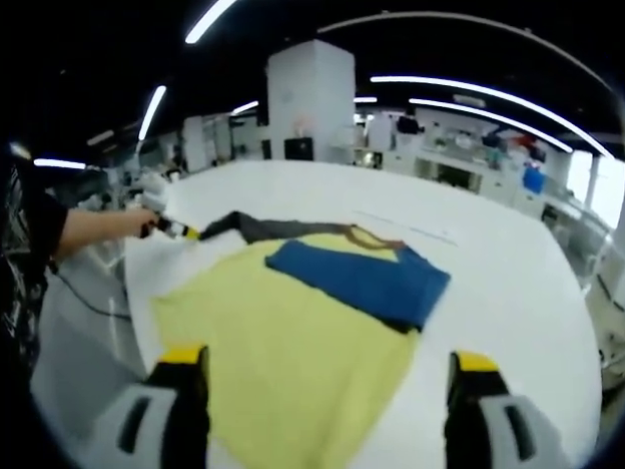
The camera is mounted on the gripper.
- Which is at a greater distance from the camera, the dark sleeve @ x=265, y=227 or the white pillar @ x=310, y=98? Answer in a sentence.
- Measured from the camera, the farther of the dark sleeve @ x=265, y=227 and the white pillar @ x=310, y=98 is the white pillar.
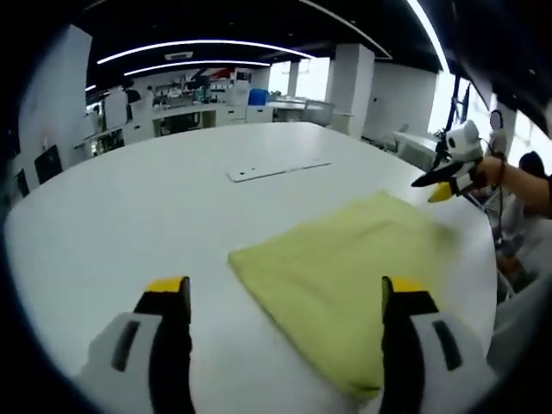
- Which is at a greater distance from the camera, the yellow-green garment @ x=345, y=272 or the white table @ x=129, y=216? Answer in a sentence.
- Measured from the camera, the farther of the yellow-green garment @ x=345, y=272 and the white table @ x=129, y=216 is the white table.
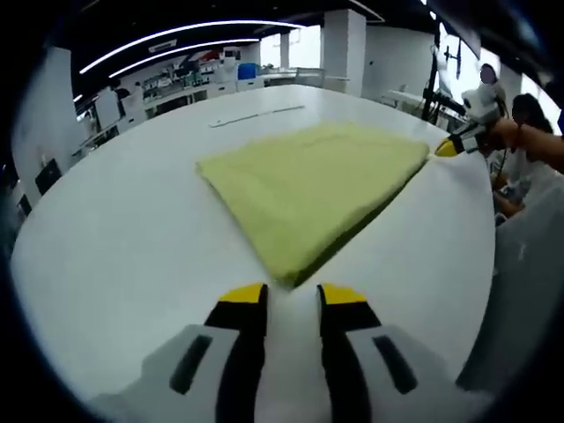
- Which is at a greater distance from the camera, the spot at x=313, y=104 or the yellow-green garment @ x=318, y=177? Answer in a sentence.
- Measured from the camera, the farther of the spot at x=313, y=104 and the yellow-green garment @ x=318, y=177 is the spot at x=313, y=104.
